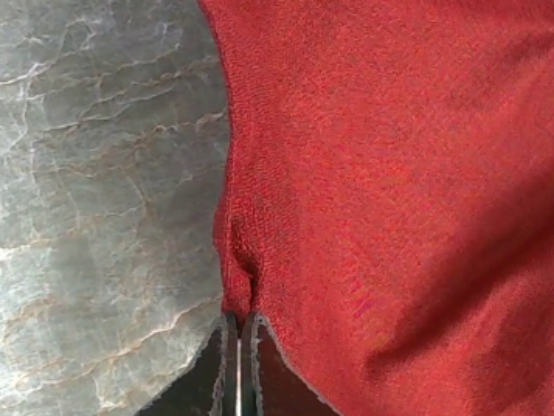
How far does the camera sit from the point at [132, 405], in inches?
10.5 in
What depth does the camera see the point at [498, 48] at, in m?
0.292 m
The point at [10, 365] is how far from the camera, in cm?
24.3 cm
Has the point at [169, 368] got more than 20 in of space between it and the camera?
Nope
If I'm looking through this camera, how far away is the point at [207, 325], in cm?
27.3 cm
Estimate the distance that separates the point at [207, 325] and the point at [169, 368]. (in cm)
2.6 cm
